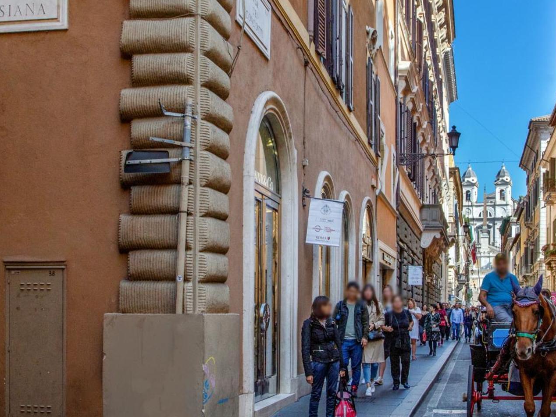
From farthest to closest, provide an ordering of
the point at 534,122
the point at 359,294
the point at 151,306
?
the point at 534,122 > the point at 359,294 > the point at 151,306

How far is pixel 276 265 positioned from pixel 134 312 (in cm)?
436

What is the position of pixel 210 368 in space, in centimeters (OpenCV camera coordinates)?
(-62, 146, 856)

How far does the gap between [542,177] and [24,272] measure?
213 feet

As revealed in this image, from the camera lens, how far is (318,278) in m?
16.0

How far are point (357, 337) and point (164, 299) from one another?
14.3 feet

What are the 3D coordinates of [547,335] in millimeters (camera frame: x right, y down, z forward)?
(2730, 1282, 9521)

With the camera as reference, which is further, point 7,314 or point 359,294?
point 359,294

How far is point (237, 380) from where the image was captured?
30.8ft

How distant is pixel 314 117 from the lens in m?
15.0

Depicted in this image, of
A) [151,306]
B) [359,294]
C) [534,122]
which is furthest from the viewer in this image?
[534,122]

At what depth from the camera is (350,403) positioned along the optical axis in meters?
10.3

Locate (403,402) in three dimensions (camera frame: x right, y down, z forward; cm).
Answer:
(176, 273, 1319)

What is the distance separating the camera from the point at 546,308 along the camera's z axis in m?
9.49

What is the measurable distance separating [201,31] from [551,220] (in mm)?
55706

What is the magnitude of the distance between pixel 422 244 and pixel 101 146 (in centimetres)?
3297

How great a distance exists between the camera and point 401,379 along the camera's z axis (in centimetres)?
1590

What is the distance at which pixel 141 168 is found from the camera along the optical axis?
8705mm

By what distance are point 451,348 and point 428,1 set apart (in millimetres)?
17615

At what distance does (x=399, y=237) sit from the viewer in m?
31.0

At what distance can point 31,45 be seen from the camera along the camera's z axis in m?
9.38

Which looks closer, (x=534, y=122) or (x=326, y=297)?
(x=326, y=297)

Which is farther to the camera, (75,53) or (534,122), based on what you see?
(534,122)
